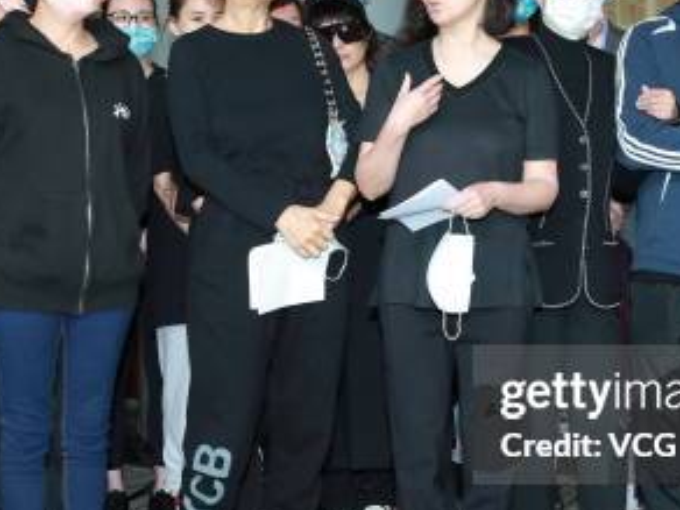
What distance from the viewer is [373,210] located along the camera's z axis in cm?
503

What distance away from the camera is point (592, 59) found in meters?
4.47

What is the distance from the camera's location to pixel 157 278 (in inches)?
220

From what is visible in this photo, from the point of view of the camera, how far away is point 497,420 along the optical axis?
419 centimetres

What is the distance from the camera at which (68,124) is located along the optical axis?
4.10 metres

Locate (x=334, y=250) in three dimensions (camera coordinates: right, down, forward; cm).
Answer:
(-2, -1, 423)

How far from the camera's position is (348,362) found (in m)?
5.27

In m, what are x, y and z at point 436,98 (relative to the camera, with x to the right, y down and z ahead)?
(0.29, -0.46, 4.04)

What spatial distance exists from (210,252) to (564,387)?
122 cm

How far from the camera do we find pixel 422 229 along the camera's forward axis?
4.15 m

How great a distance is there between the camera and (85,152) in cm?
412

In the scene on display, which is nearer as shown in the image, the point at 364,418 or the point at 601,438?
the point at 601,438

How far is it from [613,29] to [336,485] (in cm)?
217

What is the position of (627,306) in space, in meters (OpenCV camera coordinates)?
(1.13, 0.20, 5.34)

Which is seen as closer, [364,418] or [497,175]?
[497,175]

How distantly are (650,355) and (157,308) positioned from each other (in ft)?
6.74

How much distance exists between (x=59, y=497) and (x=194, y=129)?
5.10 ft

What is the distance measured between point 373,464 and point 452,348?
1.24m

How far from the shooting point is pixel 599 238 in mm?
4396

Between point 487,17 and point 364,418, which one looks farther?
point 364,418

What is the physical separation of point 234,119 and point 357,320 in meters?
1.40
